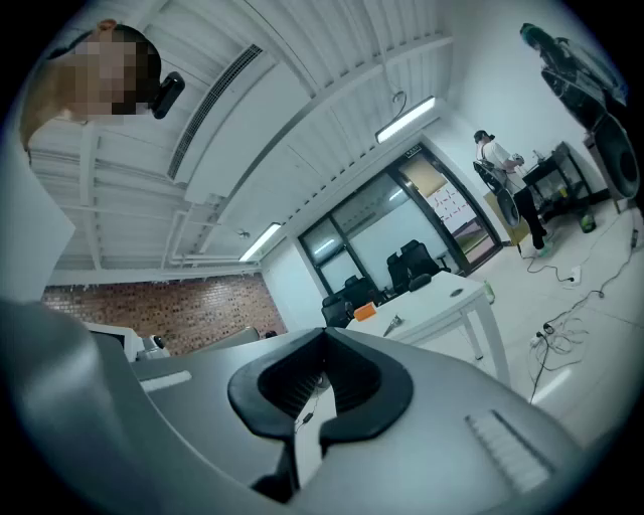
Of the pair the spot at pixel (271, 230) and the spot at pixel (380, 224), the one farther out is the spot at pixel (380, 224).
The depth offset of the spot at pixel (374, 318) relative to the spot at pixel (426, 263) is -1.4 m.
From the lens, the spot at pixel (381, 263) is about 2.9 m away.
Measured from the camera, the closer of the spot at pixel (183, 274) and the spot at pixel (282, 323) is the spot at pixel (183, 274).
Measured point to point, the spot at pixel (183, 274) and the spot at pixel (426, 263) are 4.2 m apart.
